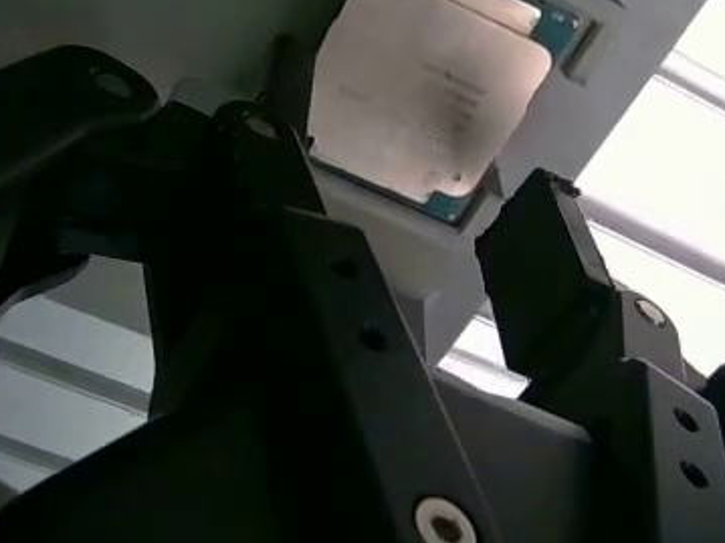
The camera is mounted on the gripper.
Along the viewing direction, how far away is the spot at pixel (63, 348)? A rough figure will do. Reply in plain English. Answer: The camera is separated from the spot at pixel (63, 348) by 23 cm.
So is the spot at pixel (526, 97) further from the camera than 9.2 cm, would you say? Answer: Yes
Please tell me whether the spot at pixel (451, 227) or the spot at pixel (598, 9) is farther from the camera. Reply in plain English. Answer: Comparing the spot at pixel (598, 9) and the spot at pixel (451, 227), the more distant object is the spot at pixel (451, 227).
What is the distance between the camera and the spot at pixel (112, 319)? A rough figure will do. Reply in plain English. Answer: Relative to the camera, the spot at pixel (112, 319) sits at a depth of 21 cm.
i need the depth for the spot at pixel (114, 471)
A rough figure will do. Reply in plain English. Answer: The estimated depth of the spot at pixel (114, 471) from the camera is 7 cm.
Give me the range from the camera to the spot at pixel (526, 479). A rough figure will do. Reply in plain English. Answer: The depth of the spot at pixel (526, 479) is 8 cm.
Distance between the spot at pixel (526, 97) and the spot at pixel (451, 227) please
A rough figure will do. Reply in plain English. Answer: Going straight from the spot at pixel (526, 97) to the spot at pixel (451, 227) covers 4 cm.
